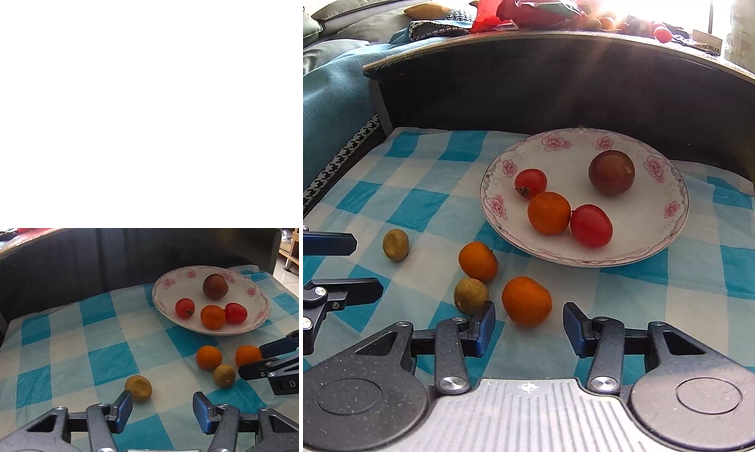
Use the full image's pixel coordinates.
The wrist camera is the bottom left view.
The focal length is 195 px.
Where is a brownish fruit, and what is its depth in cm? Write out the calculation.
Position in the image: (138, 388)
Edge pixels: (130, 377), (148, 399)
Apparent size = √((148 - 130)² + (399 - 377)²) = 28 px
Actual size ≈ 3.0 cm
Depth = focal length · actual size / apparent size = 195 · 3.0 / 28 = 20.9 cm
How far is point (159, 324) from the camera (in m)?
0.283
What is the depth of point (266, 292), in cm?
33.6
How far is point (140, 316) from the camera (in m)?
0.295
